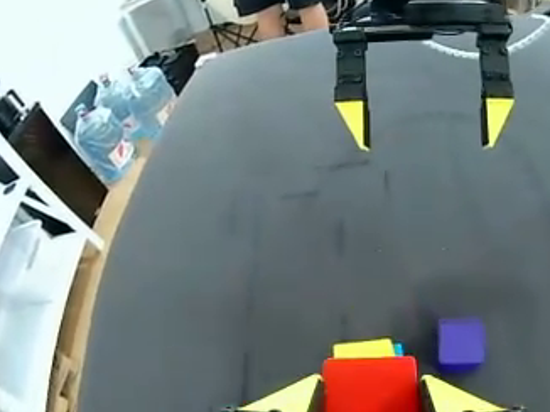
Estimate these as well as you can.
Does the spot at (64,230) lie beyond 100 in of the camera? Write 1 for yes and 0 for no.
Answer: 0
Report the depth value at the spot at (431,179).
Answer: Approx. 12.7 in
Along the viewing direction, how far away is the spot at (162,240)?
Answer: Approx. 15.7 in
